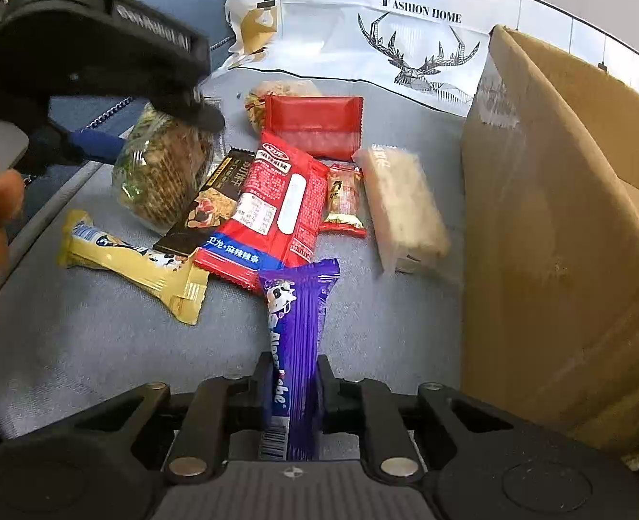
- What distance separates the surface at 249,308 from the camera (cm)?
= 19.2
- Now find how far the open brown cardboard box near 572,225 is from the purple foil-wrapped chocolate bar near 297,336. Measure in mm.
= 106
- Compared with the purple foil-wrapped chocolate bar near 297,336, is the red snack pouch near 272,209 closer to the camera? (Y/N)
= N.
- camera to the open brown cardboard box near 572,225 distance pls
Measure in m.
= 0.097
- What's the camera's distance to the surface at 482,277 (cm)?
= 18.4
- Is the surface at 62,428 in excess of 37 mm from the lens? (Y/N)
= Y.
